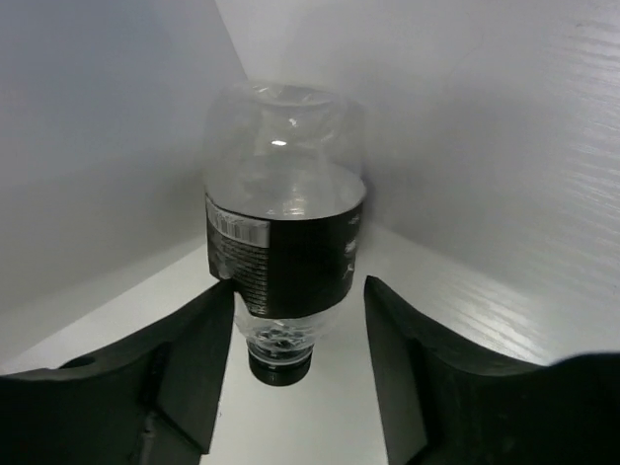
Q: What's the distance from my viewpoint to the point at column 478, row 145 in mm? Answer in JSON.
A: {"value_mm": 149}
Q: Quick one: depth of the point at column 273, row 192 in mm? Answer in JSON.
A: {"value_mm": 134}
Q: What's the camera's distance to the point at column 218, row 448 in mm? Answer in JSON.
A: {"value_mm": 291}
